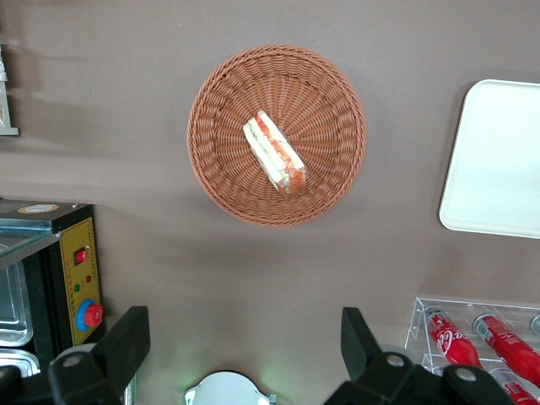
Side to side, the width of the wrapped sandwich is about five centimetres.
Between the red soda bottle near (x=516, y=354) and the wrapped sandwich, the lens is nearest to the wrapped sandwich.
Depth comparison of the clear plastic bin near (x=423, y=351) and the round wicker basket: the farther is the clear plastic bin.
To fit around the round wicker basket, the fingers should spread twenty-nine centimetres.
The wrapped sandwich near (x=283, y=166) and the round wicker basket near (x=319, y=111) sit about fifteen centimetres from each other.
